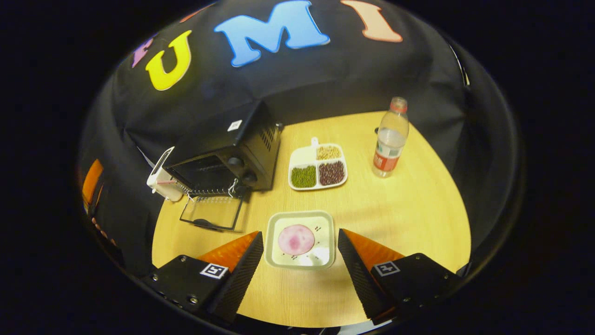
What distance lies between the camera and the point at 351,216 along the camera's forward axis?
0.29 m

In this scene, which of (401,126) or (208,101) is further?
(208,101)

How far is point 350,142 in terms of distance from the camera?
17.28 inches

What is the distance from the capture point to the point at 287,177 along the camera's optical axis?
416 millimetres

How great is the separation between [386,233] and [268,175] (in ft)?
1.06

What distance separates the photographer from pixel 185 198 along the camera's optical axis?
0.50m

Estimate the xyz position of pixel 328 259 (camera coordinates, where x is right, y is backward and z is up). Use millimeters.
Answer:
(60, -246, -201)

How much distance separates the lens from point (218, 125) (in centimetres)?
35.4

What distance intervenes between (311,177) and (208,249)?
0.39 meters

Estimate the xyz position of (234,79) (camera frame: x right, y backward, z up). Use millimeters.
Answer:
(-215, -377, 349)

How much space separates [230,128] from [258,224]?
276 millimetres

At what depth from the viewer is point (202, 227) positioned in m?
0.38

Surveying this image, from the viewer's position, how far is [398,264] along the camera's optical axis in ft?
0.20

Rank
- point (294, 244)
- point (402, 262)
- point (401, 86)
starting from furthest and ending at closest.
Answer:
point (401, 86) > point (294, 244) > point (402, 262)

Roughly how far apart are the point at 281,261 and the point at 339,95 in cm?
57.5

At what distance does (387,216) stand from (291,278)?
25.4 cm

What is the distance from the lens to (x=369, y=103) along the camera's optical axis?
454 millimetres

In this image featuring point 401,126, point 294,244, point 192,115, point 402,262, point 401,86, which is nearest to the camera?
point 402,262

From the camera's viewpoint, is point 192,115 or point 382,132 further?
point 192,115

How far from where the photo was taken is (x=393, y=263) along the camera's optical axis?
0.06 m

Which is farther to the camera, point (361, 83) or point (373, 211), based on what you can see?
point (361, 83)

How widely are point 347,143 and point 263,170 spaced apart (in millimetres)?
268

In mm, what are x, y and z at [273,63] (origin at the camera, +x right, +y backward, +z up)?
(-78, -343, 377)
